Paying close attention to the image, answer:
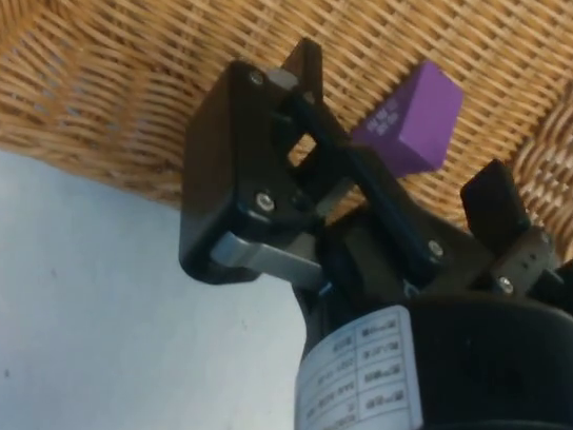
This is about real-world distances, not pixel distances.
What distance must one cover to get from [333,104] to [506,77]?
0.09 m

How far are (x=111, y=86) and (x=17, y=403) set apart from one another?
201mm

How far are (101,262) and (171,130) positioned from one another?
99 mm

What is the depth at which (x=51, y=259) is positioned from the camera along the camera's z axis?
1.037 ft

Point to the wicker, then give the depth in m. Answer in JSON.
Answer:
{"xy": [123, 73], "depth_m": 0.258}

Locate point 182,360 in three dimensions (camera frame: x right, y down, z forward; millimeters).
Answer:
(-59, 83, 368)

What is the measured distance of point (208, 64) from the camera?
269 millimetres

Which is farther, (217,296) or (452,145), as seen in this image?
(217,296)

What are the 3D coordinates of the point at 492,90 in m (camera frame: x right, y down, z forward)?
(0.099, -0.060, 0.307)

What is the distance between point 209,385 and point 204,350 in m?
0.03

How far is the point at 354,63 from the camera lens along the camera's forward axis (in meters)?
0.28

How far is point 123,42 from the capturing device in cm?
26.0

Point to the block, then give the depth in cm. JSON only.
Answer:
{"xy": [414, 120], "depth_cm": 27.2}

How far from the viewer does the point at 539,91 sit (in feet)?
1.03

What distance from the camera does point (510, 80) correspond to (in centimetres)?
30.5

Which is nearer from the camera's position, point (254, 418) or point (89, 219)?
point (89, 219)

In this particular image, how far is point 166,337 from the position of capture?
35.7 centimetres

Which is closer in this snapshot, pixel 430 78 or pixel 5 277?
pixel 430 78

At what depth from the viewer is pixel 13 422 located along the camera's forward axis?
363mm
